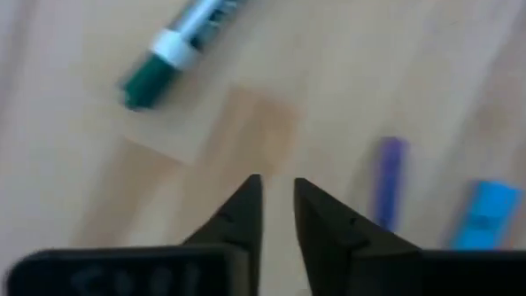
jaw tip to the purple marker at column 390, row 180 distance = 8.9 cm
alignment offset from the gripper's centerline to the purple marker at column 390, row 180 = 6.9 cm right; 2.4 cm down
